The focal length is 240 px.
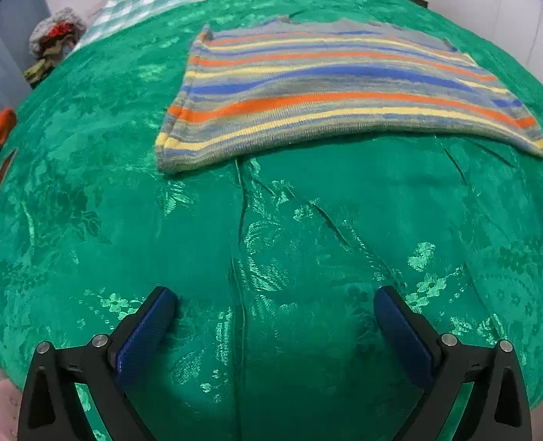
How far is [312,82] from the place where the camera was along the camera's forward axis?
0.133m

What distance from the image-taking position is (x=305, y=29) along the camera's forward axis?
20.5cm

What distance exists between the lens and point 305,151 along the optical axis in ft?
0.358

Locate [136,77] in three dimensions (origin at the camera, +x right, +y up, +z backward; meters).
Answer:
(-0.144, 0.152, -0.189)

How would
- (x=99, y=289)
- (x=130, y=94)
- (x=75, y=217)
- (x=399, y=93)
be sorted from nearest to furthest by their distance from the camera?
(x=99, y=289), (x=75, y=217), (x=399, y=93), (x=130, y=94)

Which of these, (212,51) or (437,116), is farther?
(212,51)

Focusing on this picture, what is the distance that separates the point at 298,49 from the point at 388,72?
0.080m

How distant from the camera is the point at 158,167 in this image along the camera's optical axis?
0.354 ft

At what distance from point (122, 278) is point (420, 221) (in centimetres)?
12.8

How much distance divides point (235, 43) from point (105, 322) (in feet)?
0.822

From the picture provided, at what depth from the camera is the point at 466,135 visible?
11.2cm

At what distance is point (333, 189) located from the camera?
9.8cm

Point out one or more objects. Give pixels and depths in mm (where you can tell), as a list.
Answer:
- green bedspread [277, 243]
- striped knit sweater [334, 94]: 126 mm

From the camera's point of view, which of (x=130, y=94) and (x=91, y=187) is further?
(x=130, y=94)

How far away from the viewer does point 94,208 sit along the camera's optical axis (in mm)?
104

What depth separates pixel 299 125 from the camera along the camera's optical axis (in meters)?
0.112

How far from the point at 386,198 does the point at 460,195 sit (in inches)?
1.77

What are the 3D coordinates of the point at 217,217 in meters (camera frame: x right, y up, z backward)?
(-0.022, 0.001, -0.096)
